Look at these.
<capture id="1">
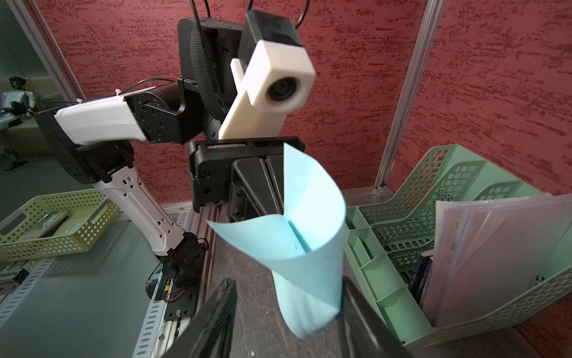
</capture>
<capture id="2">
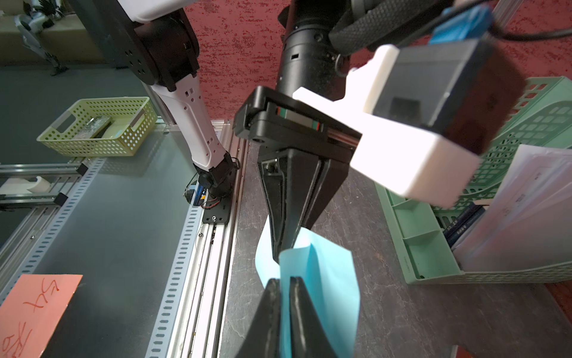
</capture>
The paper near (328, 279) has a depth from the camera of 10.4 centimetres.
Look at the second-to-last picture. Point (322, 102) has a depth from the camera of 68.0 centimetres.
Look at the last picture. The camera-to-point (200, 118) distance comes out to 39.0 centimetres.
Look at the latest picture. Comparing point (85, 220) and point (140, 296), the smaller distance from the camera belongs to point (140, 296).
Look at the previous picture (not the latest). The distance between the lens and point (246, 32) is 11.1 centimetres.
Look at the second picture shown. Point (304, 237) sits 13.1 centimetres from the camera.
